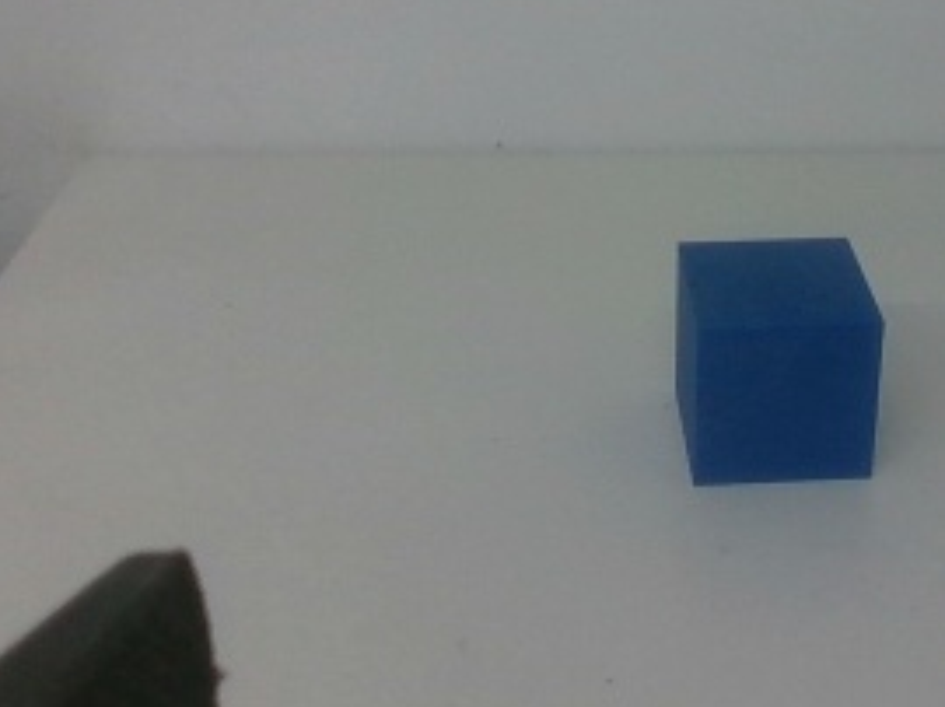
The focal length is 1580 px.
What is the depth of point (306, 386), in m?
0.488
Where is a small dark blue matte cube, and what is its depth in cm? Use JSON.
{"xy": [778, 320], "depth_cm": 41.2}
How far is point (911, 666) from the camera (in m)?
0.372
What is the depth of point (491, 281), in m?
0.551
